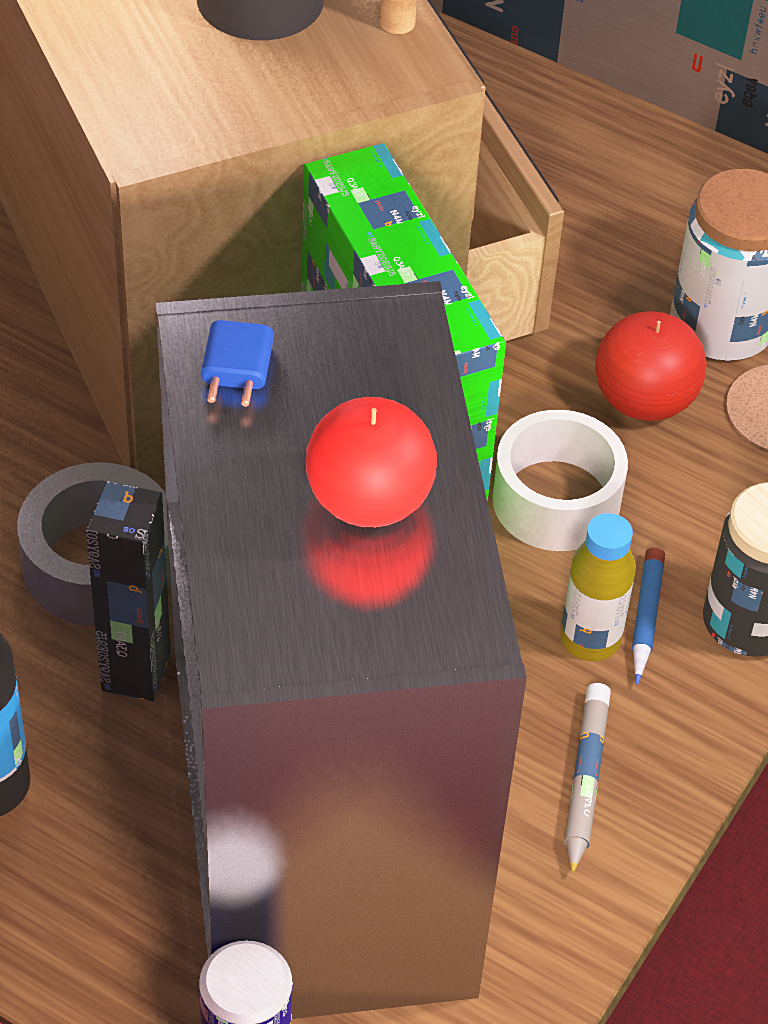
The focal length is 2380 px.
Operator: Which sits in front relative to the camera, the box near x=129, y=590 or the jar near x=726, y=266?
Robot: The box
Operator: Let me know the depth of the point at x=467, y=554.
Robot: Approx. 1.3 m
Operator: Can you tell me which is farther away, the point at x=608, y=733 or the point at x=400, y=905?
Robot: The point at x=608, y=733
